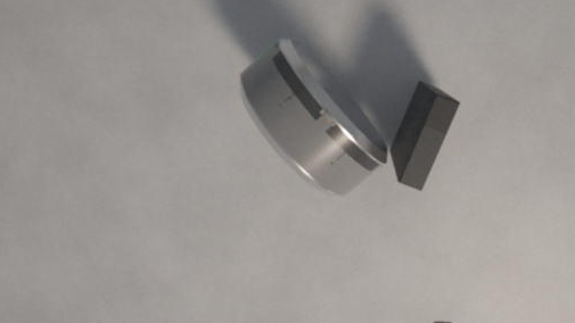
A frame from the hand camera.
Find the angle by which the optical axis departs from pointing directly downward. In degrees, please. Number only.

18

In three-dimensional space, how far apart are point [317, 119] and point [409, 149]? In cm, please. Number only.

5.4

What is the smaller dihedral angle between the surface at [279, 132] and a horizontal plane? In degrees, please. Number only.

9

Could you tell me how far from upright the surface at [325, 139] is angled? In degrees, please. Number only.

79

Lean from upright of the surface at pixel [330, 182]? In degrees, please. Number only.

52

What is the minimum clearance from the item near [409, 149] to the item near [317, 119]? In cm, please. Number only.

0.6

